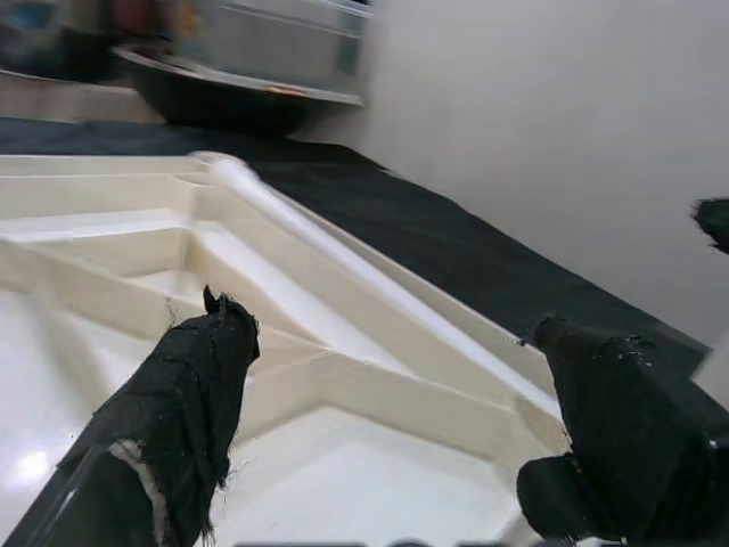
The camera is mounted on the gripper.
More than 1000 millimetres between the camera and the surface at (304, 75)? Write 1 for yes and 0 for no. 0
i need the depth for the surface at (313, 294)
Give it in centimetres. 34.5 centimetres.
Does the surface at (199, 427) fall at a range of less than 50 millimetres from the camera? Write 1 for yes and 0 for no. 0
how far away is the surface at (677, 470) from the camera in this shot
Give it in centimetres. 6.5 centimetres.
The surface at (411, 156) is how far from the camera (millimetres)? 792 millimetres.
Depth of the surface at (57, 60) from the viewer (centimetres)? 88.5 centimetres.
